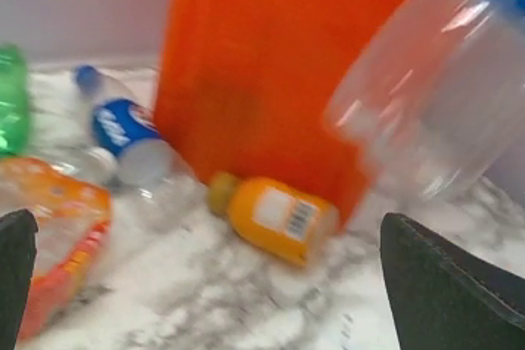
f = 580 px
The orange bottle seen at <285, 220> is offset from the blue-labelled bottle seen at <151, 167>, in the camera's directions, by 125 millimeters to the right, 46 millimeters down and 46 millimeters back.
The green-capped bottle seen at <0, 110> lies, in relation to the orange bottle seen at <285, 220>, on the left side of it in the image.
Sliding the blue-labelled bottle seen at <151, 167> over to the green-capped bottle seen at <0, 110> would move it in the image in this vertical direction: up.
